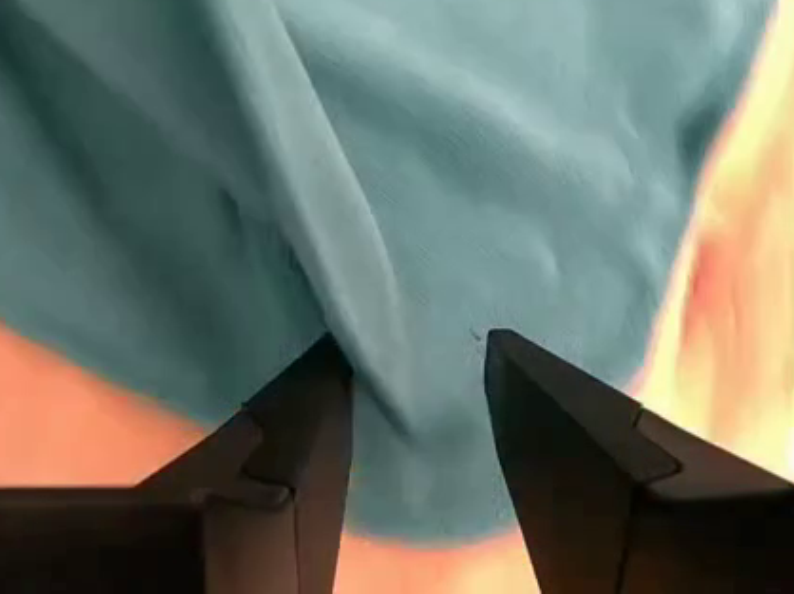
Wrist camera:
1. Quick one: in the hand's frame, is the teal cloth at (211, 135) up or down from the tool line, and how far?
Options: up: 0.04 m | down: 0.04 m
up: 0.04 m
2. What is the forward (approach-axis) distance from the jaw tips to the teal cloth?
0.02 m
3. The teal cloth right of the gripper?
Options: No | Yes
No
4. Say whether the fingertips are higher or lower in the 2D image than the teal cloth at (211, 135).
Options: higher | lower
lower
